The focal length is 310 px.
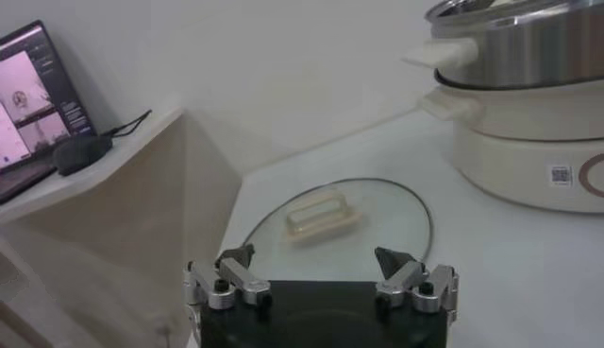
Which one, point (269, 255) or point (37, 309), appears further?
point (37, 309)

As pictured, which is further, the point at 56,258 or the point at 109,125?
the point at 56,258

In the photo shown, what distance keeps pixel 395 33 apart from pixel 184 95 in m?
0.464

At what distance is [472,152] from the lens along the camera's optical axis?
1.255 ft

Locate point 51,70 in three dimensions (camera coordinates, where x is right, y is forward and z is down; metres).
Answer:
(-0.510, 0.621, -0.211)

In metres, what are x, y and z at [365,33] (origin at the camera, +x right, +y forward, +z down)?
(0.125, 0.621, -0.284)

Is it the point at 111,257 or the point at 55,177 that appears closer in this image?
the point at 55,177

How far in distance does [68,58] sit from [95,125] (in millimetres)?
146

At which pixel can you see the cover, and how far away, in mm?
(378,213), 440 mm

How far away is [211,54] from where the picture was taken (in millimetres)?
641

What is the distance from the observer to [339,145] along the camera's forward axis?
27.00 inches

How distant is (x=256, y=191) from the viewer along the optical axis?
64.2cm

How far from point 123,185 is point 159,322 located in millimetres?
500

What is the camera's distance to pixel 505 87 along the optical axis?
0.950ft

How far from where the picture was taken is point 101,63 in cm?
65.1

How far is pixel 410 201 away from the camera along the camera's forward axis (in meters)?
0.437

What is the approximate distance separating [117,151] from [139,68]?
10.07 inches

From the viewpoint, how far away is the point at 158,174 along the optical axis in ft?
2.497
